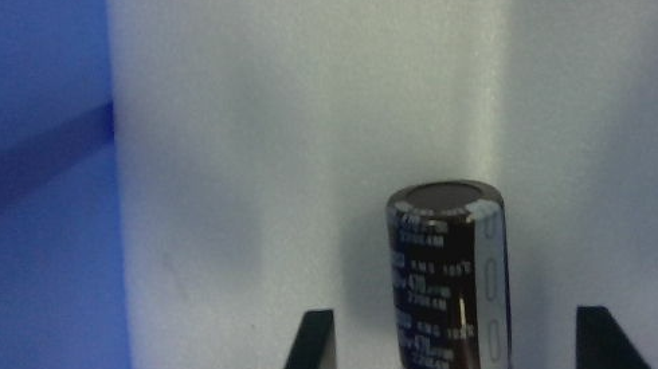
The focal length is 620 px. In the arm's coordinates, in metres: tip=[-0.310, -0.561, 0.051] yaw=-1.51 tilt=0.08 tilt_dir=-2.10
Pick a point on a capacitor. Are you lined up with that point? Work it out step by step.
Capacitor: pixel (447, 224)
Where the gripper would land: (454, 339)
Error right in the image ≈ -0.001 m
Error up in the image ≈ 0.031 m
Image right, in the arm's axes = (cos(yaw), sin(yaw)) = (cos(-1.51), sin(-1.51)) = (0.061, -0.998)
Image up, in the arm's axes = (-sin(yaw), cos(yaw)) = (0.998, 0.061)
Move = error right × image right + error up × image up = -0.001 × (0.061, -0.998) + 0.031 × (0.998, 0.061) = (0.031, 0.003) m
Target = tip + move = (-0.310, -0.561) + (0.031, 0.003) = (-0.279, -0.558) m
Distance to move = √(0.031² + 0.003²) = 0.031 m
Lined up (within 0.02 m)? 0.031 ≥ 0.02, so no
